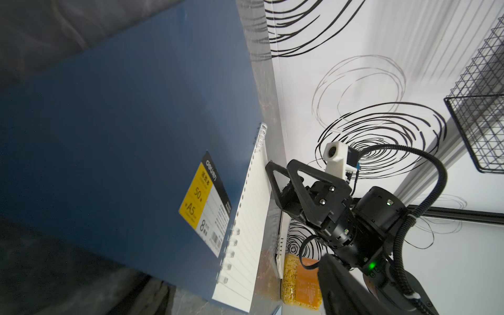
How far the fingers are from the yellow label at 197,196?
Around 5.4 cm to the yellow label at 197,196.
